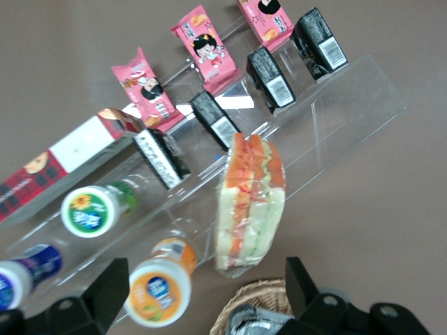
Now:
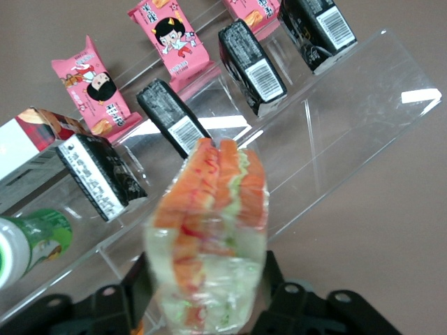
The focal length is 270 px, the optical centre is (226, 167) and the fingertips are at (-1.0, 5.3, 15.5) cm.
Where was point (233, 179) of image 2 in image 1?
[263, 162]
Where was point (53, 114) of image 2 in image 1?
[119, 111]
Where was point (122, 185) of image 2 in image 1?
[178, 165]
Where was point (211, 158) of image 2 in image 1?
[247, 148]
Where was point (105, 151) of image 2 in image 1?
[164, 140]
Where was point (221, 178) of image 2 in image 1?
[255, 161]
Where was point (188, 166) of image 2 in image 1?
[234, 153]
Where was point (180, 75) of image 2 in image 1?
[212, 80]
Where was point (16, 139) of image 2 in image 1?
[98, 130]
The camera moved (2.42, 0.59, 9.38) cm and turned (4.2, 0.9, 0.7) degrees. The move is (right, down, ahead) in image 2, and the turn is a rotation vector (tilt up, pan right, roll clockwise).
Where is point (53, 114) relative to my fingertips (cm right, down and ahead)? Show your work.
Same point in image 1: (119, 111)
Lens distortion: small
Without the rotation = (119, 111) rotated by (-4.2, -0.9, -0.7) degrees = (115, 132)
Disparity in x = 115 - 53 = 62 px
Pixels from centre = 115 - 226 = -111 px
Depth = (focal length * move right - pixels from centre * move ahead) / disparity = (270 * 2.42 - (-111) * 9.38) / 62 = (653.4 - (-1041.18)) / 62 = 1694.58 / 62 = 27.3 cm
Right of the camera: about -17.7 cm
Down from the camera: about -5.5 cm
Offset = (right, down, depth) - fingertips = (-17.7, -5.5, 27.3) - (-1.0, 5.3, 15.5) = (-16.7, -10.8, 11.8) cm
Would the fingertips close on that exact spot? no
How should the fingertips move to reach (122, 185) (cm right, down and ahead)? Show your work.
Same point in image 1: (178, 165)
Lens distortion: small
Without the rotation = (178, 165) rotated by (-4.2, -0.9, -0.7) degrees = (174, 185)
Disparity in x = 174 - 122 = 52 px
Pixels from centre = 174 - 226 = -52 px
Depth = (focal length * move right - pixels from centre * move ahead) / disparity = (270 * 2.42 - (-52) * 9.38) / 52 = (653.4 - (-487.76)) / 52 = 1141.16 / 52 = 21.9 cm
Right of the camera = (x - centre x) * depth / focal length = (122 - 226) * 21.9 / 270 = -8.4 cm
Down from the camera = (y - centre y) * depth / focal length = (185 - 167) * 21.9 / 270 = 1.5 cm
Offset = (right, down, depth) - fingertips = (-8.4, 1.5, 21.9) - (-1.0, 5.3, 15.5) = (-7.4, -3.8, 6.4) cm
Would the fingertips close on that exact spot? no
